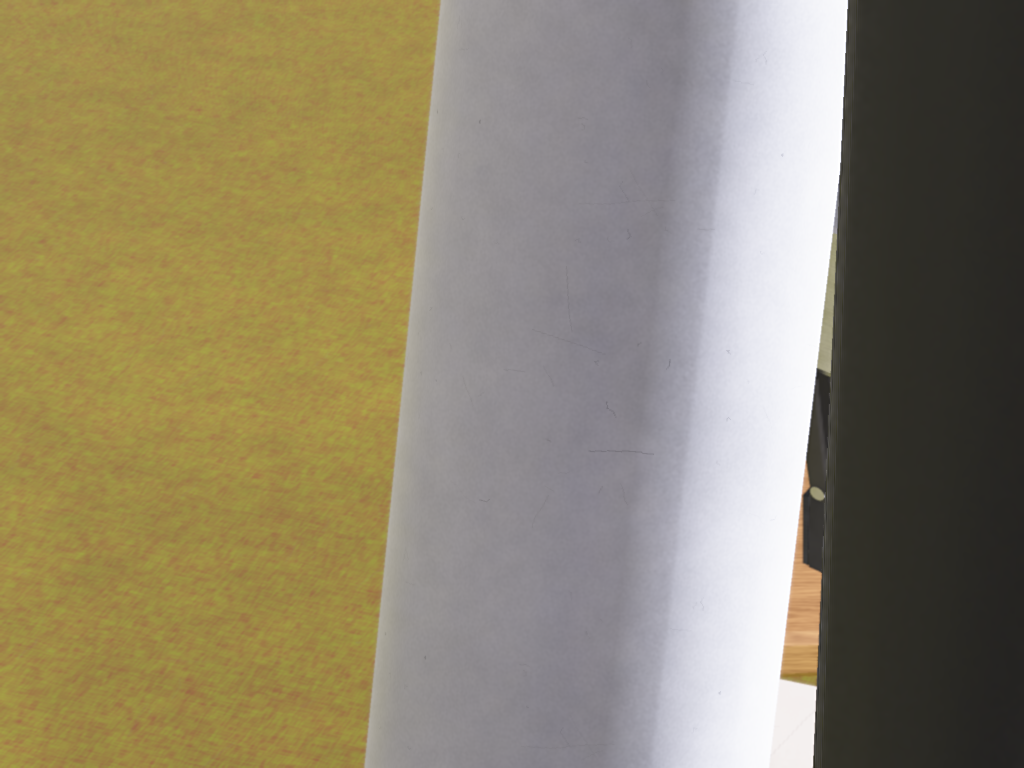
- Give the depth of the spot at pixel (119, 71) relative to the camera.
- Its depth is about 3.96 metres.
- Given 0.24 metres, is the spot at pixel (947, 704) nearer the camera than that?
- no
- How far is the spot at pixel (343, 451) from where the picture was taken?
- Roughly 3.02 metres.
- Report the point-to-point distance between the spot at pixel (372, 406) and the spot at pixel (1002, 367).
- I'd say 2.76 metres.
- Where along the depth axis is the spot at pixel (465, 446), counting from the camera?
- 0.62 metres.
- Determine the distance from the spot at pixel (343, 451) to the spot at pixel (119, 71).
- Somewhere around 1.10 metres.
